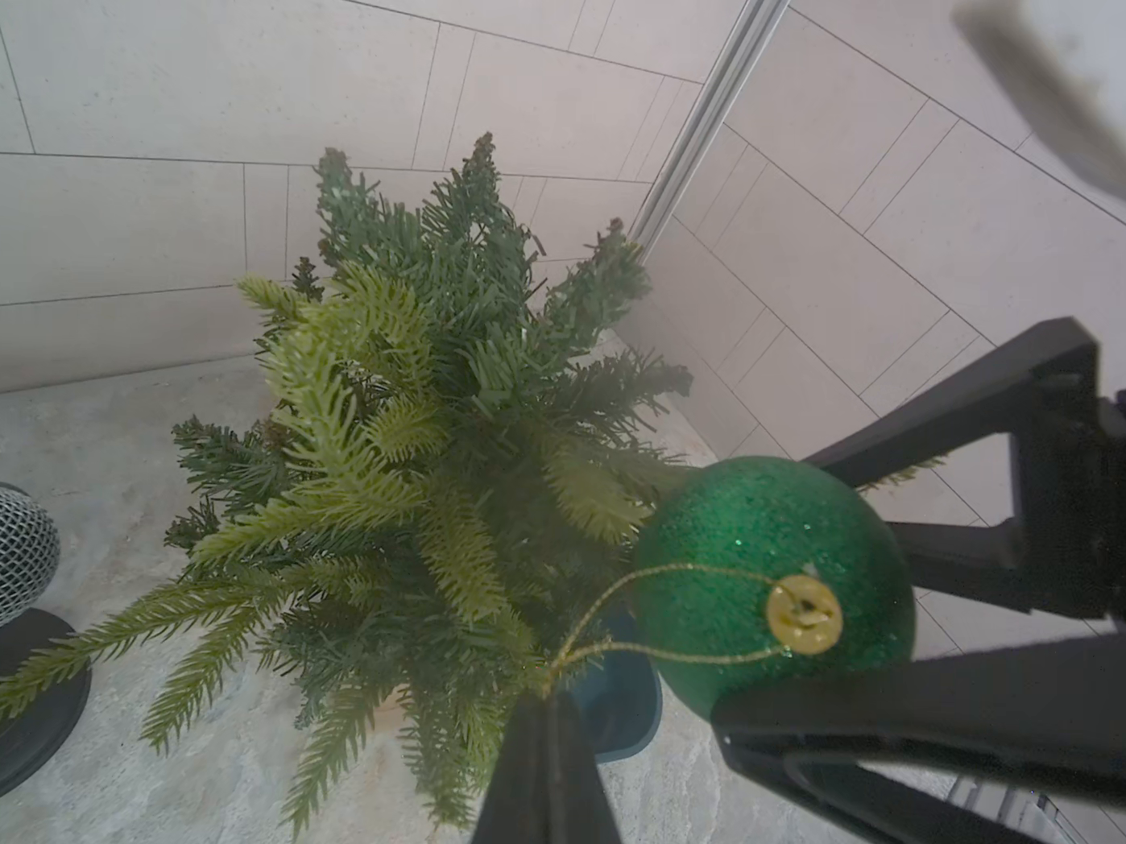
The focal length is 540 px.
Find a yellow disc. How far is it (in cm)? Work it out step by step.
Pixel: (801, 605)
Edge pixels: (771, 631), (837, 598)
Size in pixels = √((837 − 771)² + (631 − 598)²) = 74 px
Real size ≈ 1.3 cm
Distance = focal length × real size ÷ size in pixels = 540 × 1.3 ÷ 74 = 9.5 cm
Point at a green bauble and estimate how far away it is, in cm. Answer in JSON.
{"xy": [769, 517], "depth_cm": 11.2}
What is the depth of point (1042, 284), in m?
0.518
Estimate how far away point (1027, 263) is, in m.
0.524
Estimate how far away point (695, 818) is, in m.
0.451
